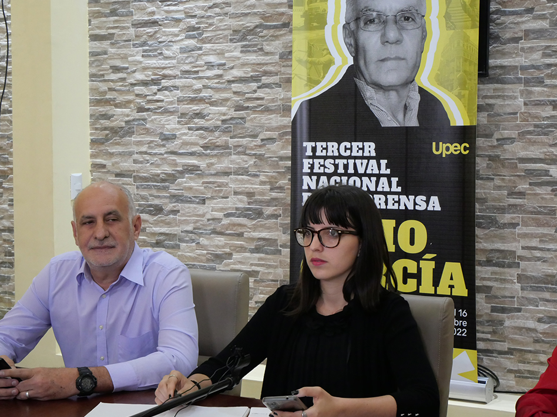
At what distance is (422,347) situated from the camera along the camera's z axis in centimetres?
151

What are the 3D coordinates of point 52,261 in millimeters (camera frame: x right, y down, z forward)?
(-777, 184, 1968)

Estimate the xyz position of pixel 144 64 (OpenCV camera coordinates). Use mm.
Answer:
(-879, -942, 3748)

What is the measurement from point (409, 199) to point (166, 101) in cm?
175

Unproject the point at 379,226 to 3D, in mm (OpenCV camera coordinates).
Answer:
(290, 50, 1652)

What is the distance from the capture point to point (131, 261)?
74.9 inches

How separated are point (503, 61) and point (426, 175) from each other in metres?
0.80

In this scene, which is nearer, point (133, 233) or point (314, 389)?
point (314, 389)

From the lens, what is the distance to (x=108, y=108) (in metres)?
3.86

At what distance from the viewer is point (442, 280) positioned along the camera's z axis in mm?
2796

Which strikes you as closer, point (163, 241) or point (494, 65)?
point (494, 65)

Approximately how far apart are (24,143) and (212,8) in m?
1.43

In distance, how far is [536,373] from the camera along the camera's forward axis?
10.1 feet

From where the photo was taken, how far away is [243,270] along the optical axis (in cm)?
362

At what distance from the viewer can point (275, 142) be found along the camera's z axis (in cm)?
351

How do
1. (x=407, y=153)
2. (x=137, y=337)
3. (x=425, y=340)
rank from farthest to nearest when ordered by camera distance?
1. (x=407, y=153)
2. (x=137, y=337)
3. (x=425, y=340)

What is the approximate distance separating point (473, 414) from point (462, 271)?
77 cm

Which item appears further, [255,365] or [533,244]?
[533,244]

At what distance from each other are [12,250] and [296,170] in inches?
91.0

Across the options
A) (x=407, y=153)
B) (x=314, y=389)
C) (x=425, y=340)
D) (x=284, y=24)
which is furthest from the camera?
(x=284, y=24)

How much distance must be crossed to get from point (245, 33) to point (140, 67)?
2.47 feet

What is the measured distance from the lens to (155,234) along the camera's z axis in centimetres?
378

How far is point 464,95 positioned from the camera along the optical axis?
2.75 meters
